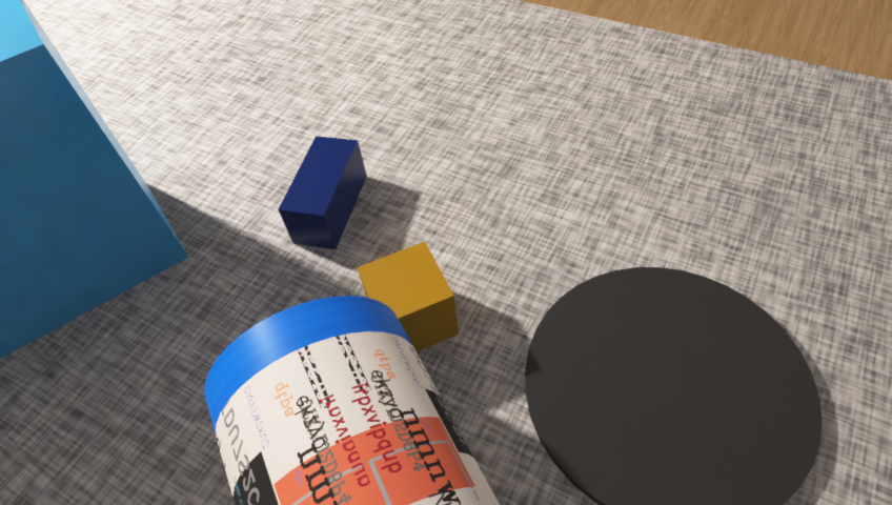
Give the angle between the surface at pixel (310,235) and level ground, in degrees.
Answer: 90°
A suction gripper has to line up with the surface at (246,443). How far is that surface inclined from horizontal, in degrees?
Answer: 38°
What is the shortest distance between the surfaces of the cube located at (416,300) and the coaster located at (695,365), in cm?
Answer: 3 centimetres
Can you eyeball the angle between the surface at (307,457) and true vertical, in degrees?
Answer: 78°
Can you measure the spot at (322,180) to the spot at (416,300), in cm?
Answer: 8 centimetres
